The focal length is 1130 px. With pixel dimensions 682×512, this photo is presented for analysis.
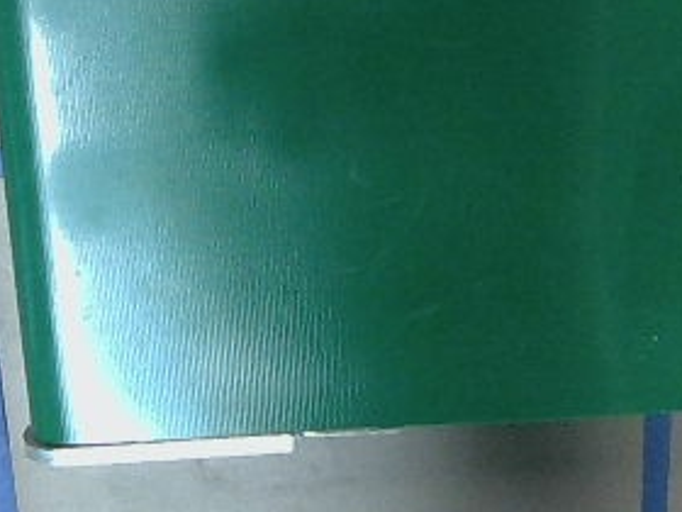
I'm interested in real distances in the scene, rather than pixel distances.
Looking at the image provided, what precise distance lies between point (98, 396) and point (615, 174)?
0.164 metres

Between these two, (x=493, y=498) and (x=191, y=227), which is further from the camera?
(x=493, y=498)

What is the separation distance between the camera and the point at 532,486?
432mm

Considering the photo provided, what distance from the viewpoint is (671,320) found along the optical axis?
341 millimetres

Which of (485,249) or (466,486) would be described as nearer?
(485,249)

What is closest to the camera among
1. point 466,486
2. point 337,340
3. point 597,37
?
point 597,37

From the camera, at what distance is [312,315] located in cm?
33.3

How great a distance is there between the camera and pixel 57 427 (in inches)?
13.22

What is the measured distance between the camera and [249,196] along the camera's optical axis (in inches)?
12.66

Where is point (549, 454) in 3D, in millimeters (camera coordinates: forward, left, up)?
(428, -77, -73)

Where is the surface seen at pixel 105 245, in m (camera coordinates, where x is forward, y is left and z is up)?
(0.322, 0.068, 0.003)

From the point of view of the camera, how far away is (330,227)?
1.070 ft

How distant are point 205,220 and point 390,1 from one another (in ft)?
0.266

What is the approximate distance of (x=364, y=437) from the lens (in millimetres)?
420

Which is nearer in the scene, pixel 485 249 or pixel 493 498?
pixel 485 249

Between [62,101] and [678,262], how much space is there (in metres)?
0.184

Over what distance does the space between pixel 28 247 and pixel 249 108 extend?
2.98 inches

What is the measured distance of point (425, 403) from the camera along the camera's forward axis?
0.343 metres

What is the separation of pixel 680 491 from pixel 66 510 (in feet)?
0.754

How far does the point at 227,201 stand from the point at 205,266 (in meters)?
0.021

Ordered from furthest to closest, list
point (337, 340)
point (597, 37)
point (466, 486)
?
point (466, 486) → point (337, 340) → point (597, 37)

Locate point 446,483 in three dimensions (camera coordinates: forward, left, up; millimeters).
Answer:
(429, -39, -85)

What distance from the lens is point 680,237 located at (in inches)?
13.17
